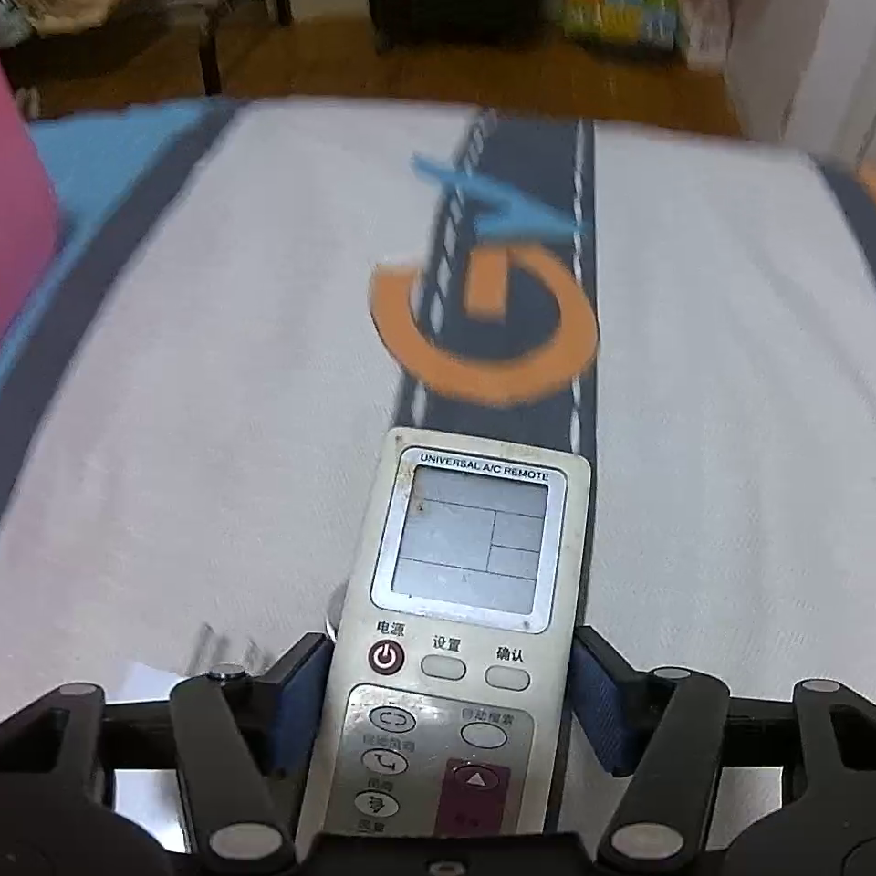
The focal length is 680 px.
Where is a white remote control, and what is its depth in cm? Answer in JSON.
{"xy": [445, 685], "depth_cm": 12.4}
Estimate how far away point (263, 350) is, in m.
0.225
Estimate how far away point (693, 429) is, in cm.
20.4
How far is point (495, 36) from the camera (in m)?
1.210
